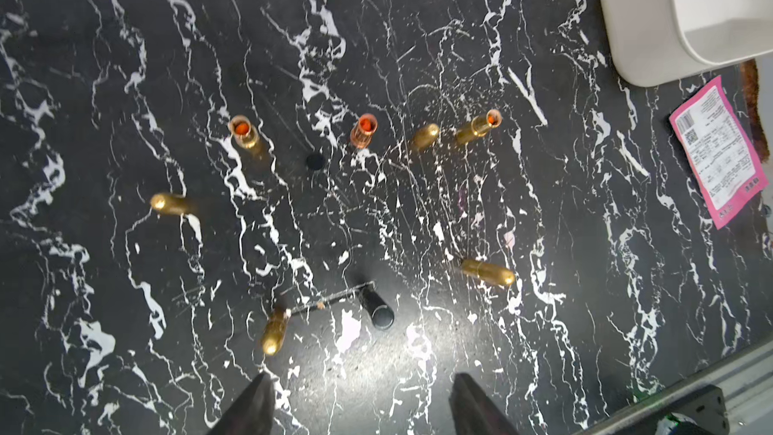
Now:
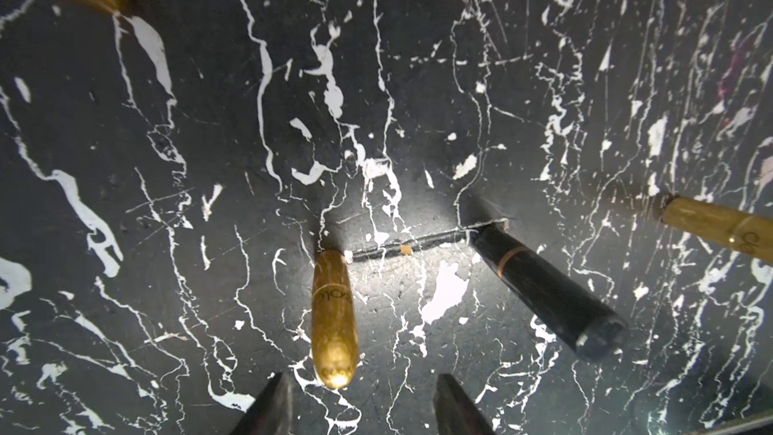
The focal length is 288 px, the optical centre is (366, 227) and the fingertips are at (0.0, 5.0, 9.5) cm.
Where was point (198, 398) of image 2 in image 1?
[197, 426]
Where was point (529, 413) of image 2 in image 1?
[433, 423]
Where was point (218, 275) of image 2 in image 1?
[216, 332]
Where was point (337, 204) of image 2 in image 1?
[280, 284]
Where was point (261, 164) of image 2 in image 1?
[241, 268]
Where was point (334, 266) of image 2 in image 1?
[278, 316]
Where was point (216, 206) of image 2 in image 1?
[217, 292]
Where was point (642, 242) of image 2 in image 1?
[458, 286]
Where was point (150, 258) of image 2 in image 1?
[180, 325]
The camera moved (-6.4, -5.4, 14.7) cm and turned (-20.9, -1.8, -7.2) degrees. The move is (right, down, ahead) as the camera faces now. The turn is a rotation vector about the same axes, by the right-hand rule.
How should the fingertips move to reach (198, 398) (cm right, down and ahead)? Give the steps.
Match in image 1: (197, 426)
Lens distortion: small
Without the rotation = (197, 426) rotated by (20.9, 1.8, 7.2) degrees = (218, 278)
Parallax in y = 278 − 398 = -120 px
Pixels from centre = 278 − 227 = 51 px
Depth = (focal length × move down − pixels from centre × move ahead) ÷ parallax = (288 × (-5.4) − 51 × 14.7) ÷ (-120) = (-1555.2 − 749.7) ÷ (-120) = -2304.9 ÷ (-120) = 19.2 cm
Right of the camera ≈ -11.2 cm
Down from the camera ≈ 10.7 cm
Offset = (right, down, depth) − fingertips = (-11.2, 10.7, 19.2) − (0.0, 5.0, 9.5) = (-11.2, 5.7, 9.7) cm
Between the fingers? no
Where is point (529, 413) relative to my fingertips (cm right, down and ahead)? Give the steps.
Match in image 1: (433, 423)
Lens distortion: small
Without the rotation = (433, 423) rotated by (20.9, 1.8, 7.2) degrees = (416, 302)
Parallax in x = 416 − 529 = -113 px
Pixels from centre = 416 − 366 = 50 px
Depth = (focal length × move right − pixels from centre × move ahead) ÷ parallax = (288 × (-6.4) − 50 × 14.7) ÷ (-113) = (-1843.2 − 735) ÷ (-113) = -2578.2 ÷ (-113) = 22.8 cm
Right of the camera ≈ 12.9 cm
Down from the camera ≈ 13.9 cm
Offset = (right, down, depth) − fingertips = (12.9, 13.9, 22.8) − (0.0, 5.0, 9.5) = (12.9, 8.9, 13.3) cm
Between the fingers? no
